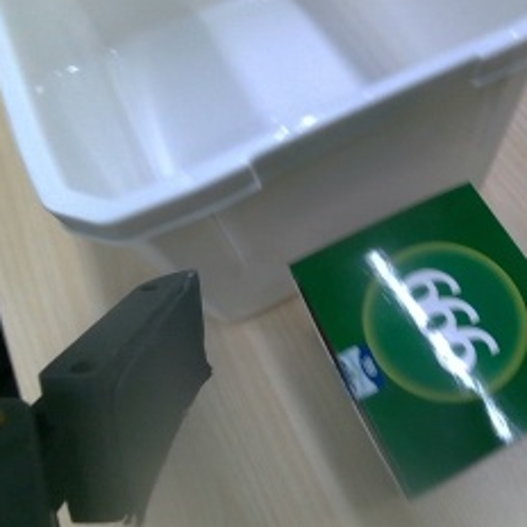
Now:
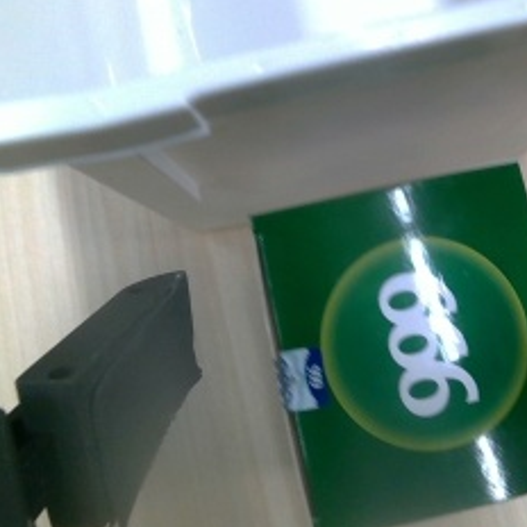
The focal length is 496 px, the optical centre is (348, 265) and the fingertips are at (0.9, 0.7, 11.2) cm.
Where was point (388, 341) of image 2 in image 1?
[418, 323]
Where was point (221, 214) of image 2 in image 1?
[258, 291]
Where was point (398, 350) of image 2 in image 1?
[427, 328]
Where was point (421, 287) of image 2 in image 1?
[431, 278]
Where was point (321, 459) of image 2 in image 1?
[392, 431]
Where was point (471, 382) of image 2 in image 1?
[490, 338]
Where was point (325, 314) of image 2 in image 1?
[364, 317]
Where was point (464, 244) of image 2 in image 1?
[455, 242]
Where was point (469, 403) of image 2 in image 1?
[492, 355]
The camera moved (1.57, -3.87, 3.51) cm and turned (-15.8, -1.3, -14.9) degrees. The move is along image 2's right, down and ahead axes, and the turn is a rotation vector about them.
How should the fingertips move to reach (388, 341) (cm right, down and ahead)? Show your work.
Same point in image 1: (418, 323)
Lens distortion: small
With the camera's turn undone = (418, 323) rotated by (15.8, 1.3, 14.9) degrees = (430, 205)
Disparity in y = 205 - 341 = -136 px
Pixels from centre = 205 - 265 = -60 px
Depth = (focal length × move down - pixels from centre × move ahead) / disparity = (496 × (-3.87) - (-60) × 3.51) / (-136) = (-1919.52 - (-210.6)) / (-136) = -1708.92 / (-136) = 12.6 cm
Right of the camera = (x - centre x) × depth / focal length = (388 - 348) × 12.6 / 496 = 1.0 cm
Down from the camera = (y - centre y) × depth / focal length = (341 - 265) × 12.6 / 496 = 1.9 cm
Offset = (right, down, depth) - fingertips = (1.0, 1.9, 12.6) - (0.9, 0.7, 11.2) = (0.1, 1.2, 1.4) cm
Between the fingers? maybe
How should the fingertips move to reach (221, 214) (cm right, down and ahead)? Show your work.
Same point in image 1: (258, 291)
Lens distortion: small
With the camera's turn undone = (258, 291) rotated by (15.8, 1.3, 14.9) degrees = (281, 130)
Disparity in y = 130 - 214 = -84 px
Pixels from centre = 130 - 265 = -135 px
Depth = (focal length × move down - pixels from centre × move ahead) / disparity = (496 × (-3.87) - (-135) × 3.51) / (-84) = (-1919.52 - (-473.85)) / (-84) = -1445.67 / (-84) = 17.2 cm
Right of the camera = (x - centre x) × depth / focal length = (221 - 348) × 17.2 / 496 = -4.4 cm
Down from the camera = (y - centre y) × depth / focal length = (214 - 265) × 17.2 / 496 = -1.8 cm
Offset = (right, down, depth) - fingertips = (-4.4, -1.8, 17.2) - (0.9, 0.7, 11.2) = (-5.3, -2.5, 6.0) cm
Between the fingers? no
